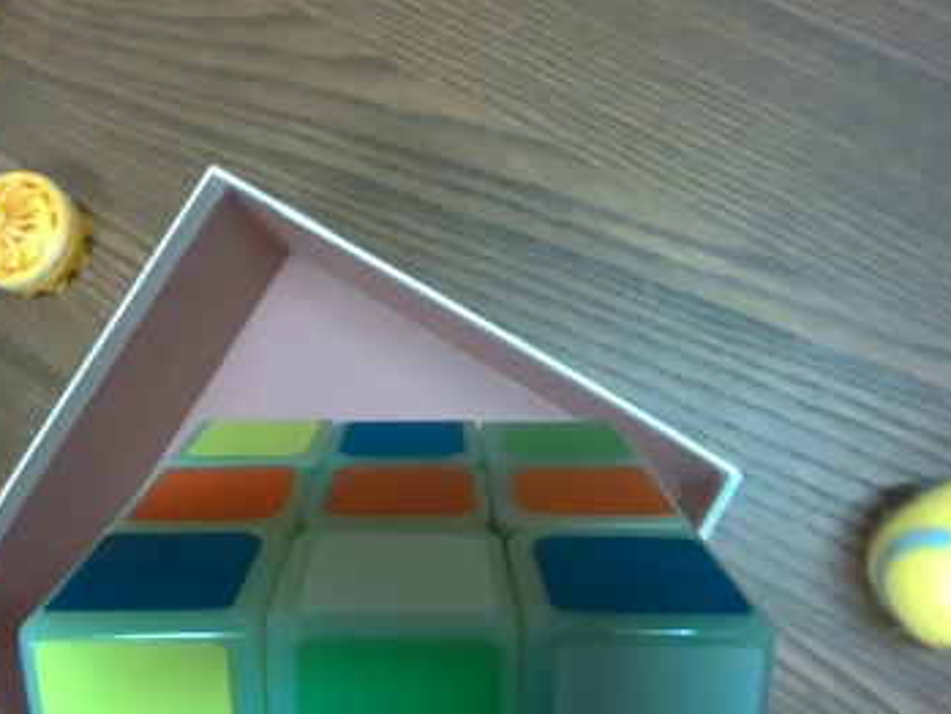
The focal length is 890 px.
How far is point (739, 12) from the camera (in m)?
0.359
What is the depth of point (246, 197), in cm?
29.3
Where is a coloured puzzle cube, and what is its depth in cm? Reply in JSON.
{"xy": [649, 639], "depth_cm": 6.2}
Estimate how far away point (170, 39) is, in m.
0.405
